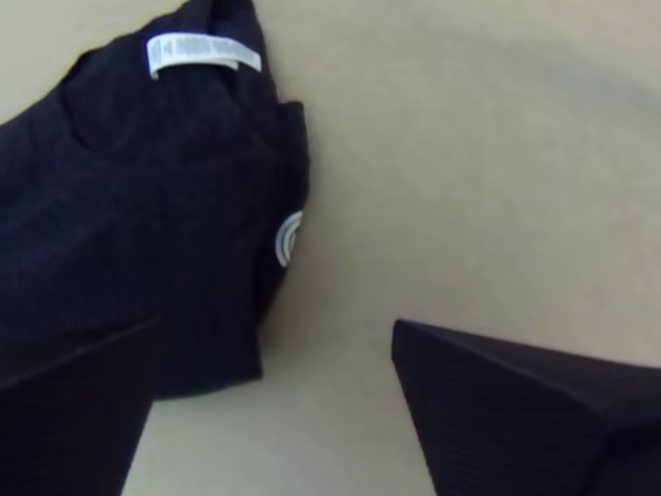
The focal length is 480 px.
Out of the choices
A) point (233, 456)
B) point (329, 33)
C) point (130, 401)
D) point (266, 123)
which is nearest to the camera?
point (130, 401)

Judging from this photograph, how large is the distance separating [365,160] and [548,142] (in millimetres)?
87

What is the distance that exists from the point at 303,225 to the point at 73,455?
146 millimetres

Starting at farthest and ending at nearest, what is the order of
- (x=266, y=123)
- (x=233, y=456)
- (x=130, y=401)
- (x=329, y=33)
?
(x=329, y=33)
(x=266, y=123)
(x=233, y=456)
(x=130, y=401)

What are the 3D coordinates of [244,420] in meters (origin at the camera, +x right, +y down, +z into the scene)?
(-0.033, 0.071, 0.182)

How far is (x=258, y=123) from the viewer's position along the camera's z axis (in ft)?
0.66

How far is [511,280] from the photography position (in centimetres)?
18.7

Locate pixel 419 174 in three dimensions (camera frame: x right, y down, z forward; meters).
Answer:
(0.039, -0.031, 0.202)

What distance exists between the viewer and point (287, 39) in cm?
22.8

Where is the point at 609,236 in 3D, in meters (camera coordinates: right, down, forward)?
(0.126, -0.003, 0.187)

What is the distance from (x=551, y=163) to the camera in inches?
7.79

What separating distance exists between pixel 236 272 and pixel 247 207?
0.03m

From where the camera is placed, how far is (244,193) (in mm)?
192

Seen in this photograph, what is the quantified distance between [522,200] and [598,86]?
0.08 m

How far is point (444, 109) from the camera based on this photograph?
209 mm

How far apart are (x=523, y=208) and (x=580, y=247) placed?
31mm

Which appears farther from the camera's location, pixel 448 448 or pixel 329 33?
pixel 329 33

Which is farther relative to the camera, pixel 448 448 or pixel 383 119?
pixel 383 119

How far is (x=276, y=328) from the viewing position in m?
0.19

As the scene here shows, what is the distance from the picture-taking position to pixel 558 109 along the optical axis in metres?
0.20

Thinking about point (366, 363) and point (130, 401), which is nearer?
point (130, 401)

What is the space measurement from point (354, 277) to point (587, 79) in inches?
6.16

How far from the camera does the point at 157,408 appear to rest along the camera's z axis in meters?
0.18
